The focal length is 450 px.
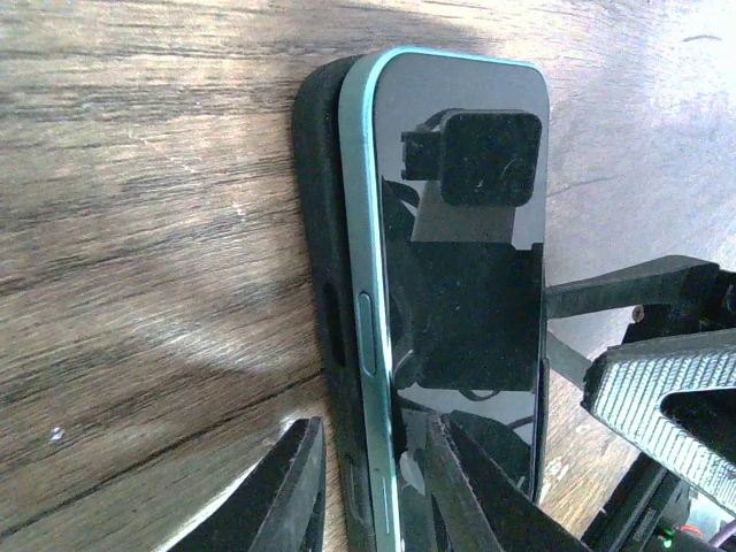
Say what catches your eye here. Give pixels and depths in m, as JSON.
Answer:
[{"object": "phone", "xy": [460, 288], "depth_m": 0.106}, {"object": "black cover", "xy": [312, 206], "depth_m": 0.091}, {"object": "table", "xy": [138, 229], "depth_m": 0.074}]

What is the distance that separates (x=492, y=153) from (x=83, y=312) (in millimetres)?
89

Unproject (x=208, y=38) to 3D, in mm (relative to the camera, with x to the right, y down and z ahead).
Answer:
(-28, -42, 77)

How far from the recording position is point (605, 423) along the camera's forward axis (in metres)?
0.103

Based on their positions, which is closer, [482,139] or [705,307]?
[482,139]

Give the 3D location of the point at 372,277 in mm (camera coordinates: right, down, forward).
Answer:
(0, 0, 90)

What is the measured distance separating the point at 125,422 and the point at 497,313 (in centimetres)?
8.6

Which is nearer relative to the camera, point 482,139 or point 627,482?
point 482,139

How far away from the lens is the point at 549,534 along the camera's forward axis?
2.04 inches

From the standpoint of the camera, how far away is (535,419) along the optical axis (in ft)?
0.444

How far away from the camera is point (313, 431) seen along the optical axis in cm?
8.4

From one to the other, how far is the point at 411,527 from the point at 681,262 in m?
0.133

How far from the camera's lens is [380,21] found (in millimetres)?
100

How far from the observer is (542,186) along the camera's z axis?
121 millimetres

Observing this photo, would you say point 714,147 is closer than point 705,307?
No

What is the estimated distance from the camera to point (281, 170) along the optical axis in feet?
0.295

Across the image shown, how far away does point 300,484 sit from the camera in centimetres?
6.8

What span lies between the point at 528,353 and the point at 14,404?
0.386 feet
